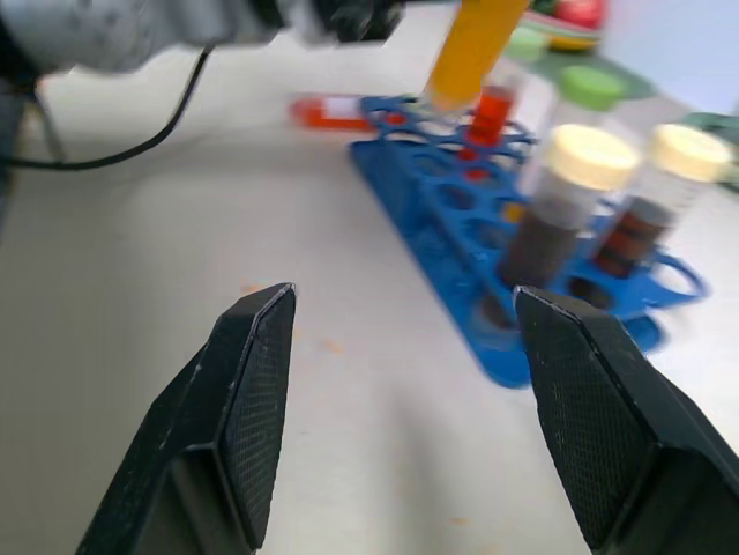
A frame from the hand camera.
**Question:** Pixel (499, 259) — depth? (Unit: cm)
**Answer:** 22.3 centimetres

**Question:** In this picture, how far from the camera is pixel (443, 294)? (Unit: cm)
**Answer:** 25.8 centimetres

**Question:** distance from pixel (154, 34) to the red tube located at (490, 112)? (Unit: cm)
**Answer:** 21.3 centimetres

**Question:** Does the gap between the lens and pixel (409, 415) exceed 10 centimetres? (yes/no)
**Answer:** Yes

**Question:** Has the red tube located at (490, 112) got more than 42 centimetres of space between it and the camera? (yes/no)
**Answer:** No

